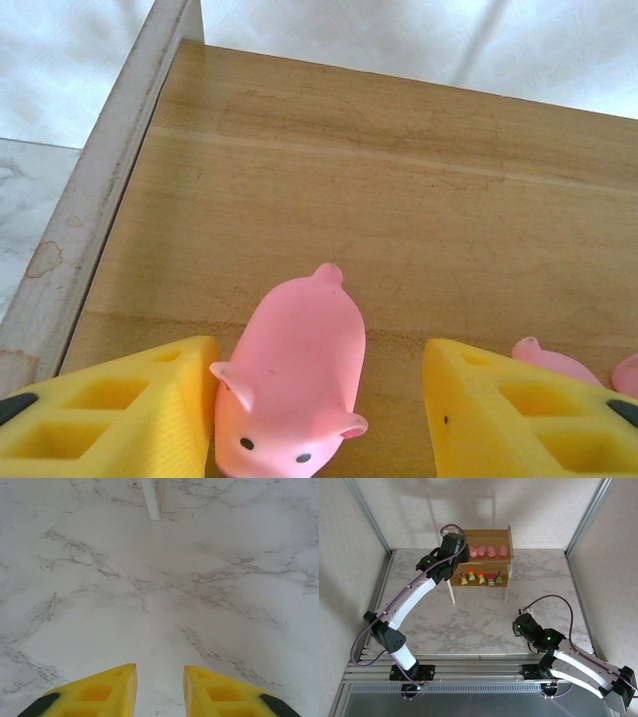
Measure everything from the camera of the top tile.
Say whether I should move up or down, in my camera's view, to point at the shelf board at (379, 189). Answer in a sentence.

Go up.

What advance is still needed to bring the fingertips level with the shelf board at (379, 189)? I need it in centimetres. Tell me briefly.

Something like 6.6 centimetres.

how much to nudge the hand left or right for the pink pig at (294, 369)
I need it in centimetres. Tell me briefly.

Something like 0.5 centimetres left.

